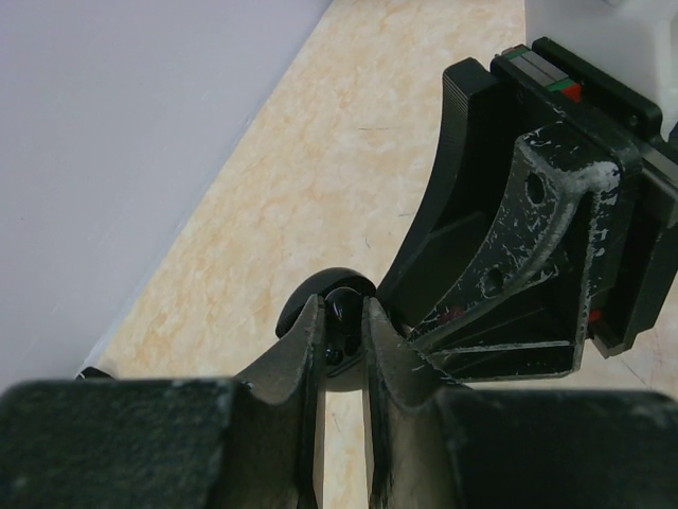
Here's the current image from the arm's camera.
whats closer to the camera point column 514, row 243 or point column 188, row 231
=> point column 514, row 243
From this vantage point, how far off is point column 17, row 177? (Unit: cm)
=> about 50.1 centimeters
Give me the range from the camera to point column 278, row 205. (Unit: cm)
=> about 57.4 centimeters
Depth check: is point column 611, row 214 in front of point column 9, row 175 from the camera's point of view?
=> yes
